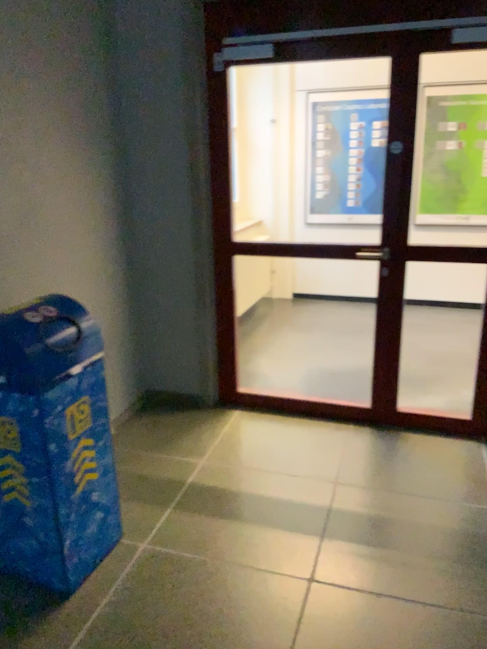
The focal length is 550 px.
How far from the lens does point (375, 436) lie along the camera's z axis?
318 centimetres

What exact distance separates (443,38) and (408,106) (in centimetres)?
34

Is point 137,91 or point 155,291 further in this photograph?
point 155,291

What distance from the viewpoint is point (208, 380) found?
11.7 ft

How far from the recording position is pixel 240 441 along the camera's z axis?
10.4 feet

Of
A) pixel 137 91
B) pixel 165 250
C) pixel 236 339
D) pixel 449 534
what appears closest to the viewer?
pixel 449 534

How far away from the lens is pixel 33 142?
2449 mm

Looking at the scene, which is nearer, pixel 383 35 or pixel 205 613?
pixel 205 613

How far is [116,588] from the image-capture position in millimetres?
2117

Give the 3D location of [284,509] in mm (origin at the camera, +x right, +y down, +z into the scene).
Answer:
(195, 899, 2553)

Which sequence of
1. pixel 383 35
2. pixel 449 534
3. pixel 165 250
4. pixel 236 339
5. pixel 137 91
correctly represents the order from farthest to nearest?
pixel 236 339
pixel 165 250
pixel 137 91
pixel 383 35
pixel 449 534

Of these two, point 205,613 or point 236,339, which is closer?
point 205,613

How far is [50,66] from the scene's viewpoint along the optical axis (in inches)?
99.5

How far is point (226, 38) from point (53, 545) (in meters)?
2.61

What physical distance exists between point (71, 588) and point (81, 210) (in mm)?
1771

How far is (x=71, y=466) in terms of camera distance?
201cm

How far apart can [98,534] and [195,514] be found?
496 mm

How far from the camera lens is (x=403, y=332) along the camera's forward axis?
189 inches

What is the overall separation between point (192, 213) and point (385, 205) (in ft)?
3.70

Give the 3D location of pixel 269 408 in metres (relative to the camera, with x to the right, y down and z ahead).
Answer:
(0.17, 0.58, 3.50)

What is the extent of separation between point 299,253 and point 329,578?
1.83 m

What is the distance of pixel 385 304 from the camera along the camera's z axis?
310cm

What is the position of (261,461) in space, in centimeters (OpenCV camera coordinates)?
(10, 78, 296)
